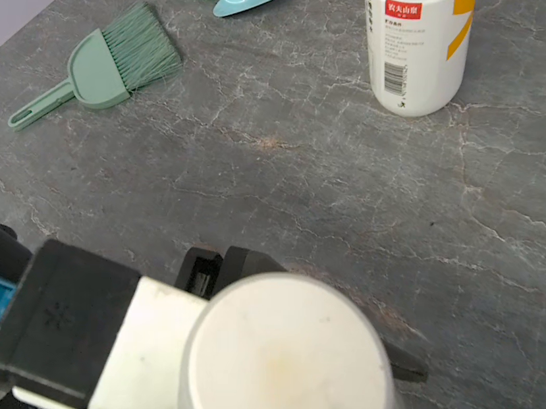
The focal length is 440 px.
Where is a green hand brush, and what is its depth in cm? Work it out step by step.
Location: (126, 54)
Endpoints: (9, 125), (165, 31)
Apparent span = √((165 − 9)² + (125 − 31)²) = 182 px
Actual span ≈ 19.5 cm
Depth = focal length × actual span ÷ apparent span = 440 × 19.5 ÷ 182 = 47.1 cm
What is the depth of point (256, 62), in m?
0.424
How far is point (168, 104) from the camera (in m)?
0.431
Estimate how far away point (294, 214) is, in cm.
33.2
